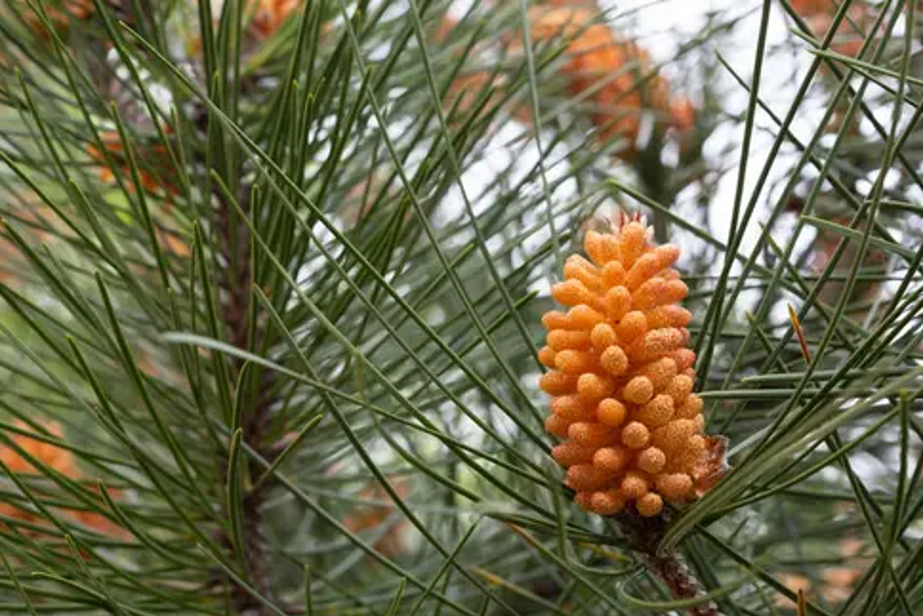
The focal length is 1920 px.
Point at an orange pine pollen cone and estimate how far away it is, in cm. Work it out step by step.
Position in the image: (628, 380)
Endpoints: (609, 235), (643, 513)
Size in pixels = √((643 - 609)² + (513 - 235)²) = 280 px
Actual size ≈ 5.5 cm
Distance from the camera = focal length · actual size / size in pixels = 1920 · 5.5 / 280 = 37.7 cm
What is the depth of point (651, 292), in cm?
37.8
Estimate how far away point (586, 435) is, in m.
0.378
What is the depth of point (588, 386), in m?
0.373
